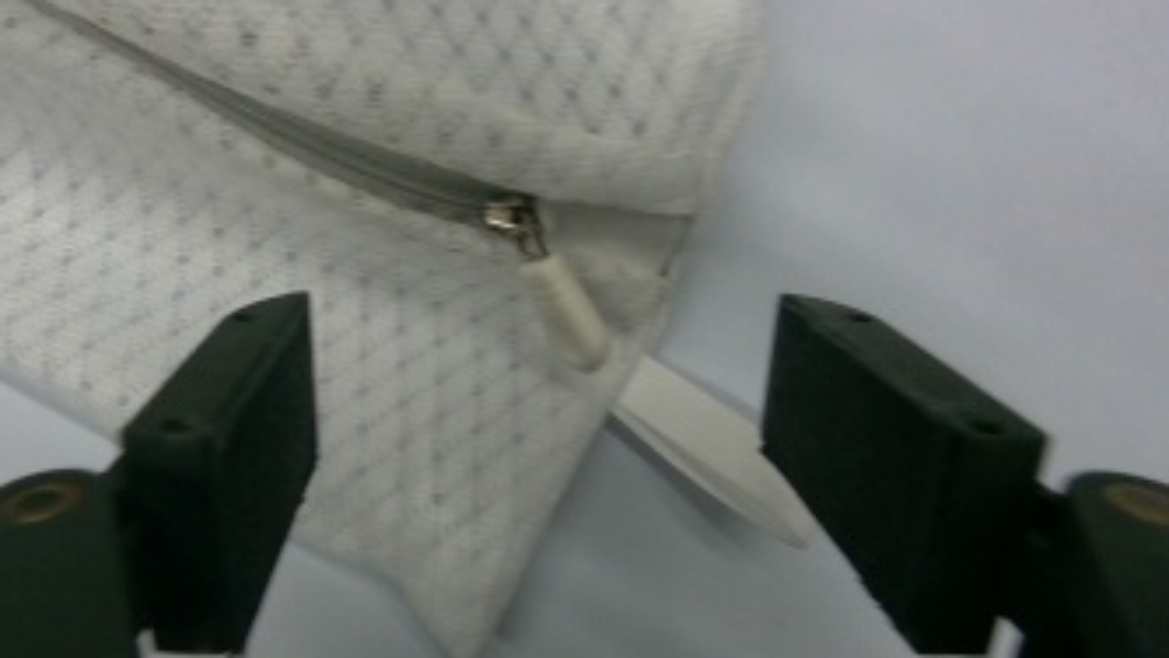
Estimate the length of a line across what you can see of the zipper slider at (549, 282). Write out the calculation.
Actual size ≈ 3.4 cm
Opposite edges: (502, 197), (597, 368)
Size in pixels = √((597 − 502)² + (368 − 197)²) = 196 px
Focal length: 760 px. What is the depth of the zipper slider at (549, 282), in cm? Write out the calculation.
Distance = focal length × actual size ÷ size in pixels = 760 × 3.4 ÷ 196 = 13.2 cm
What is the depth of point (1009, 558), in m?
0.066
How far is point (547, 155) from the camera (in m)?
0.125
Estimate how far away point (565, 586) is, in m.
0.133
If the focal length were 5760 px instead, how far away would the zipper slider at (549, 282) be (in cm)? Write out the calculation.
Distance = focal length × actual size ÷ size in pixels = 5760 × 3.4 ÷ 196 = 99.9 cm
